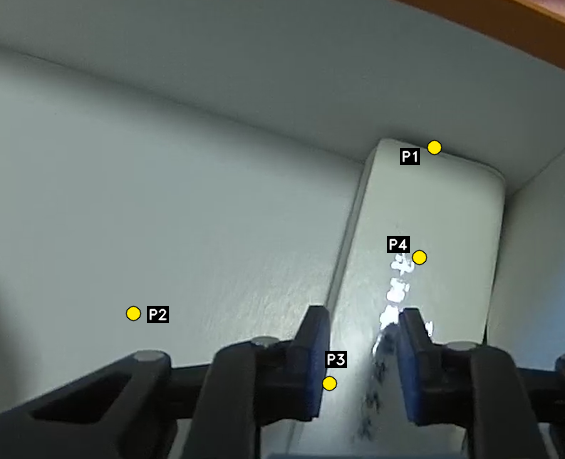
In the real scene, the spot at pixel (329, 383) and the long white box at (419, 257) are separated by 2 in, point to point.
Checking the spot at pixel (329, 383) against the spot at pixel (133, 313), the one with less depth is the spot at pixel (329, 383).
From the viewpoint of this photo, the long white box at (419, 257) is 7 in away.
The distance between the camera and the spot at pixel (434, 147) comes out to 7 in.
